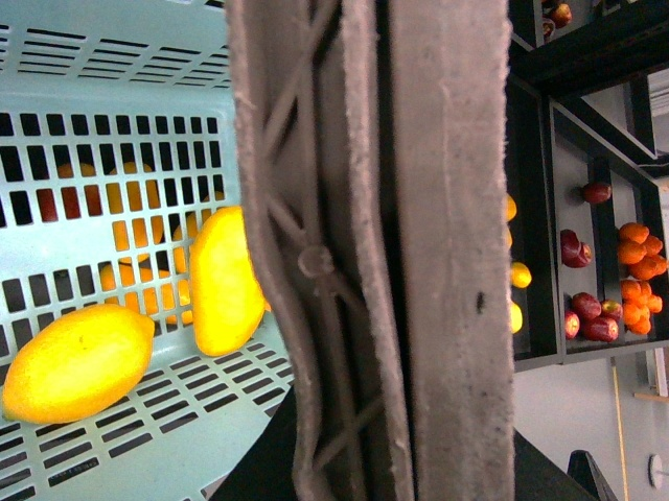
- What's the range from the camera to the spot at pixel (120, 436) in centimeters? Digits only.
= 25.0
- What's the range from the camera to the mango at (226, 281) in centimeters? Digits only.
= 30.6
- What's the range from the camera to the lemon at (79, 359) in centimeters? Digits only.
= 25.0
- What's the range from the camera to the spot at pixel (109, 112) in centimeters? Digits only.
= 28.8
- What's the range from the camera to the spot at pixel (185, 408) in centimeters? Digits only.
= 27.5
